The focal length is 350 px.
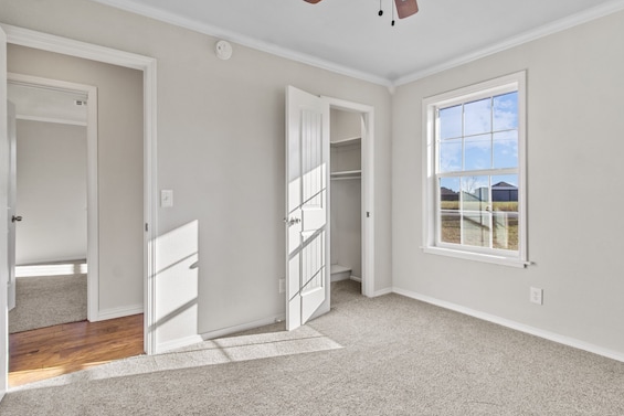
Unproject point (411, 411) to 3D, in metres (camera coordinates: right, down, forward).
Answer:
(0.53, 1.09, 1.86)

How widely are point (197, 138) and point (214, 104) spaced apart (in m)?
0.33

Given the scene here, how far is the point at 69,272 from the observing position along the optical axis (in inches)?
202

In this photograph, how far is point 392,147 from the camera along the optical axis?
4.16 m

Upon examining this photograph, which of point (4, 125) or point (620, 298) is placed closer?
point (4, 125)

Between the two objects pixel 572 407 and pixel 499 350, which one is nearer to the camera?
pixel 572 407

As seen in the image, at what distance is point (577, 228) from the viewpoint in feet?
8.86

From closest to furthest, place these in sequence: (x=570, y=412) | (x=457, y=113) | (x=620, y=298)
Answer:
(x=570, y=412), (x=620, y=298), (x=457, y=113)

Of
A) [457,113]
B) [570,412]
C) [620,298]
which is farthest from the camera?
[457,113]

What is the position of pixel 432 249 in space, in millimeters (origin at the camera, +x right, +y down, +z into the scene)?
(1283, 450, 3748)

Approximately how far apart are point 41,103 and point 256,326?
4669 mm

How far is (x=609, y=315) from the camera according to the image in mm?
2531

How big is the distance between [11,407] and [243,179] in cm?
203

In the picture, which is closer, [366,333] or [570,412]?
[570,412]

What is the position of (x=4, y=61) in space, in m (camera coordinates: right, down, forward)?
(-1.75, -0.84, 2.03)

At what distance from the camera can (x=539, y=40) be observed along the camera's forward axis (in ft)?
9.57

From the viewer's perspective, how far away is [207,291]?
2.81 metres

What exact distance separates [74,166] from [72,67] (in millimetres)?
3638

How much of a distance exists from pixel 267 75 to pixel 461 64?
189cm

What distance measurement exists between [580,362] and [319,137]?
267cm

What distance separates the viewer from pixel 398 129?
4104mm

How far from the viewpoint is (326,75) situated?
3618 millimetres

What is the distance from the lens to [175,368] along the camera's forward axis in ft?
7.65
